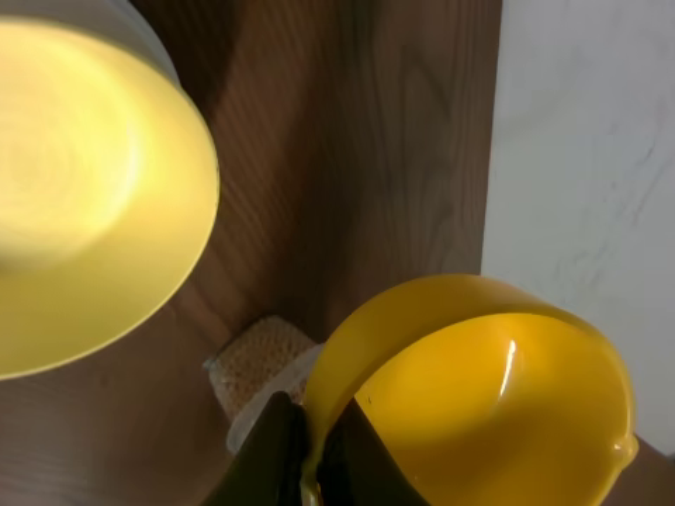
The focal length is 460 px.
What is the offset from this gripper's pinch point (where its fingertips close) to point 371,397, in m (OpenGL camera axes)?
(0.015, -0.001, -0.016)

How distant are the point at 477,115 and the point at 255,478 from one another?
0.46 meters

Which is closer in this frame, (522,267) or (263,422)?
(263,422)

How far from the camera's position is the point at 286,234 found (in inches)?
13.97

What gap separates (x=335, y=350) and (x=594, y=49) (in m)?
0.36

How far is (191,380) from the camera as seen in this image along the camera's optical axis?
0.38m

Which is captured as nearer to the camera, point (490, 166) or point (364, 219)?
point (364, 219)

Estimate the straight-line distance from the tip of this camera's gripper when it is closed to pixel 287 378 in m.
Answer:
0.25

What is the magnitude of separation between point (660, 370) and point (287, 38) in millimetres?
619

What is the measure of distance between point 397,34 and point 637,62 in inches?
6.74

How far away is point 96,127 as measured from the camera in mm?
161

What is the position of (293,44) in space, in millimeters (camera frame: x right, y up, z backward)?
(-25, 118, -256)

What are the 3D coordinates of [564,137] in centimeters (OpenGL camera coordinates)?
(20.8, 10.7, -43.1)

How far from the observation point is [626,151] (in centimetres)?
39.0

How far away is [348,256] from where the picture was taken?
1.447 feet

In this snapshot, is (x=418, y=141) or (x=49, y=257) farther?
(x=418, y=141)

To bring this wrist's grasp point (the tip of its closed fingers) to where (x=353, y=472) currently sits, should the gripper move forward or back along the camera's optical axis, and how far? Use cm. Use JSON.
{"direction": "back", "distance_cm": 3.3}

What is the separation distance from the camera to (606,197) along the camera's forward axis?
1.467ft

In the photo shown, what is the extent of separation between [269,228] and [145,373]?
0.14 m

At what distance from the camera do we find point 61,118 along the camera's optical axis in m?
0.15

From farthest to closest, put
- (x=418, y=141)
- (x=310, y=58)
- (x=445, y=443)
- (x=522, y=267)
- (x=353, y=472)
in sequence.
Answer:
1. (x=522, y=267)
2. (x=418, y=141)
3. (x=310, y=58)
4. (x=445, y=443)
5. (x=353, y=472)

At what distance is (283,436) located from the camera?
0.07 meters

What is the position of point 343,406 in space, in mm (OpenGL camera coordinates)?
(1, -27, -80)

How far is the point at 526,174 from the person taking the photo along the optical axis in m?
0.51

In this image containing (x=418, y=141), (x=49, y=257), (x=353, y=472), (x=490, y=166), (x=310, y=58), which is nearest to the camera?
(x=353, y=472)

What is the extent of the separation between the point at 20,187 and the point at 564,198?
48.8cm

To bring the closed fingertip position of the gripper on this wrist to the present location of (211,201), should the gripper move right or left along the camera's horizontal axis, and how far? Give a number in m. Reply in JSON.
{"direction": "left", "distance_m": 0.039}
